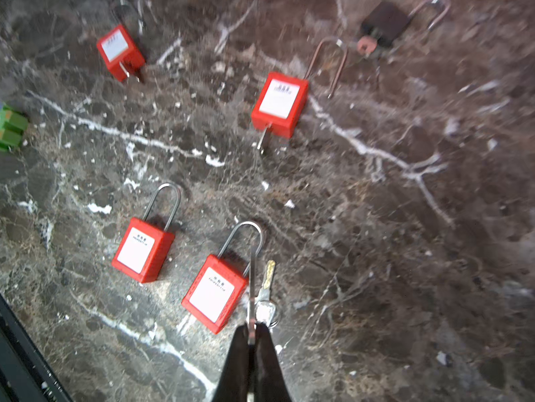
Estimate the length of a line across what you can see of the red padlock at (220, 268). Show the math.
Physical size ≈ 3.9 cm
Edges: (206, 260), (246, 284)
Apparent size = √((246 − 206)² + (284 − 260)²) = 47 px
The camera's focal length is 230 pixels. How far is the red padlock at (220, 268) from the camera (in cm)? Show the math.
Distance = focal length × physical size ÷ apparent size = 230 × 3.9 ÷ 47 = 19.1 cm
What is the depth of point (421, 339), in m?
0.165
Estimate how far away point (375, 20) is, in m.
0.209
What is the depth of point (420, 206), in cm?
18.1
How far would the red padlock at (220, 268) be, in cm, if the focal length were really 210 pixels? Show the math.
Distance = focal length × physical size ÷ apparent size = 210 × 3.9 ÷ 47 = 17.4 cm
